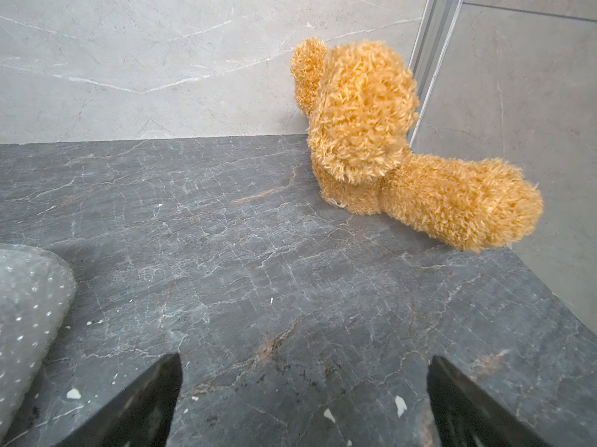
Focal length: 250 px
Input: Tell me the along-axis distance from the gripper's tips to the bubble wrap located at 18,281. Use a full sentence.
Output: Ignoring sideways offset, the bubble wrap located at 18,281 is ahead of the fingertips along the tool axis by 0.058 m.
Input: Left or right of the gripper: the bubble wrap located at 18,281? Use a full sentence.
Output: The bubble wrap located at 18,281 lies to the gripper's left.
